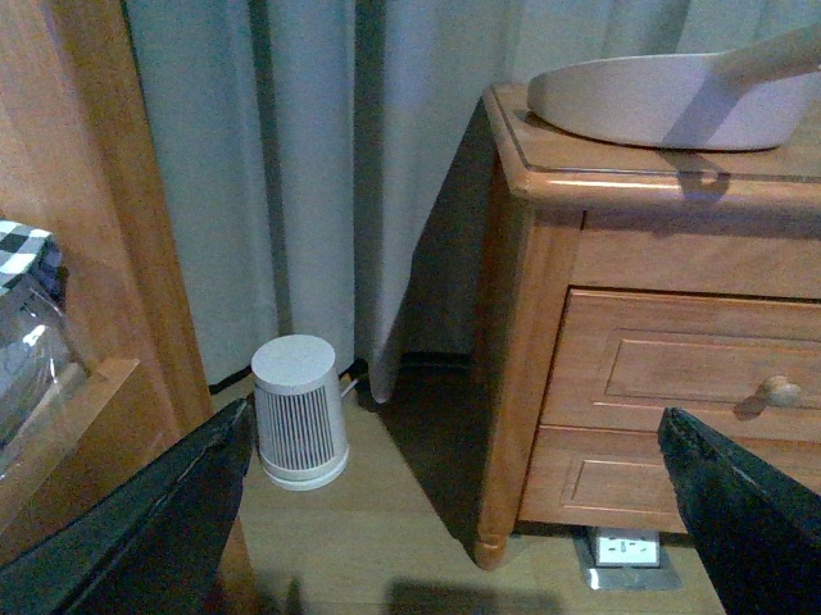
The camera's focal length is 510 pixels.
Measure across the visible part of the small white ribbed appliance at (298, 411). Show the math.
Actual size ≈ 23.0 cm
Endpoints: (288, 335), (309, 490)
Size in the image = √((309 − 288)² + (490 − 335)²) = 156 px
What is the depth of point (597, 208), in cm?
35.4
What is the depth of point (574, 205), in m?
0.354
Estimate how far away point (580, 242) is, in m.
0.381
